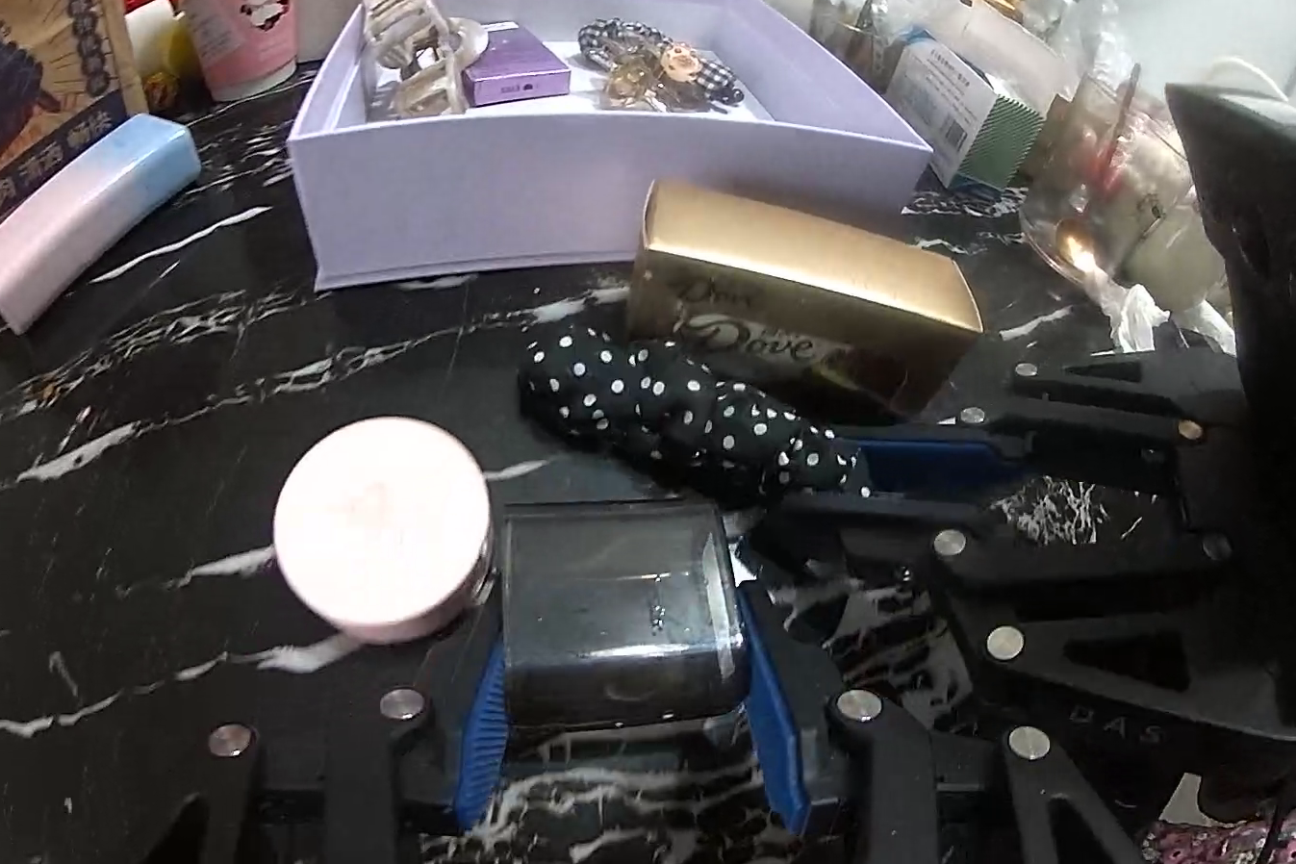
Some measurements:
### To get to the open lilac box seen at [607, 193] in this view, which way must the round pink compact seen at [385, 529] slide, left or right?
Right.

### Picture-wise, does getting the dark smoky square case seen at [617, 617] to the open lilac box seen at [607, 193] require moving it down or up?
Up.

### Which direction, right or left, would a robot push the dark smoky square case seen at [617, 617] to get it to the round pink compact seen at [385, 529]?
Left.

